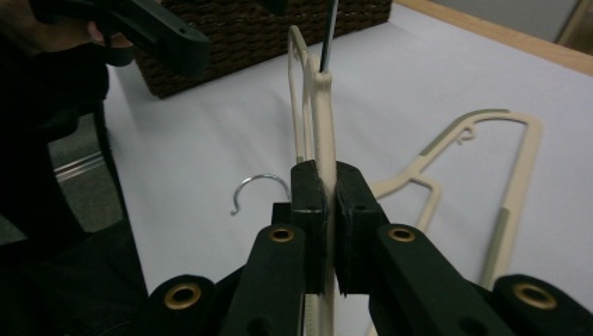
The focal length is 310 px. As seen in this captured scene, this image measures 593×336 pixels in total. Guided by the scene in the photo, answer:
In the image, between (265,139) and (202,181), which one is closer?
(202,181)

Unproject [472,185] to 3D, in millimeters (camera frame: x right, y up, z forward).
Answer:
(147, -15, 253)

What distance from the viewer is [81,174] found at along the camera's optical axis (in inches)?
47.98

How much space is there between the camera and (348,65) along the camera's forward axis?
0.40 metres

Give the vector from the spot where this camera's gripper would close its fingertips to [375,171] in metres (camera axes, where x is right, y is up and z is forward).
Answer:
(0.062, 0.003, 0.159)

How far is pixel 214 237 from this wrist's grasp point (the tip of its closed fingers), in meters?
0.15

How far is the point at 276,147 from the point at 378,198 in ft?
0.36

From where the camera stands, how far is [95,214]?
1.08m

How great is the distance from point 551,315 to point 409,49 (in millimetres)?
428

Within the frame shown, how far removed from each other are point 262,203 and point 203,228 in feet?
0.17

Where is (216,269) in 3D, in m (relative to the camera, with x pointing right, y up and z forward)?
(-0.058, -0.073, 0.219)

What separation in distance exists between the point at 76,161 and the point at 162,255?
1325mm

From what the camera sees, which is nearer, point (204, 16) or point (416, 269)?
point (416, 269)

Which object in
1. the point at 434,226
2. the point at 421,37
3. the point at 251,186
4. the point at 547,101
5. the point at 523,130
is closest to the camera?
the point at 434,226

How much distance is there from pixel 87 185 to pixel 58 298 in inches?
41.60

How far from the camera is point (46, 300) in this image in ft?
0.97

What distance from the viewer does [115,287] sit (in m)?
0.31

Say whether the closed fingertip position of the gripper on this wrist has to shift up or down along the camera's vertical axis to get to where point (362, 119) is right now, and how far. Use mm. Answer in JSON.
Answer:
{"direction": "up", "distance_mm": 57}

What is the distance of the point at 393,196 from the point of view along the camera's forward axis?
0.25 meters

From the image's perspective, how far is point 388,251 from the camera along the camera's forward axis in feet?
0.21

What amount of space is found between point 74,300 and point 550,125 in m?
0.50

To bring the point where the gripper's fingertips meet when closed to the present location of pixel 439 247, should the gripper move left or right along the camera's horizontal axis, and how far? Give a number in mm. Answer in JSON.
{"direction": "right", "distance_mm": 95}

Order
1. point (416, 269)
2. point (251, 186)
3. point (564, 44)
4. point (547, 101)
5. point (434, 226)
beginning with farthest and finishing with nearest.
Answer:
point (564, 44) > point (547, 101) > point (251, 186) > point (434, 226) > point (416, 269)

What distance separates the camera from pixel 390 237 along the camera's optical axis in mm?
69

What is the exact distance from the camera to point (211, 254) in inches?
8.95

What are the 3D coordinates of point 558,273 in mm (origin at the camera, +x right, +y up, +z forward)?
(173, -70, 199)

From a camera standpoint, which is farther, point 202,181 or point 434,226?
point 202,181
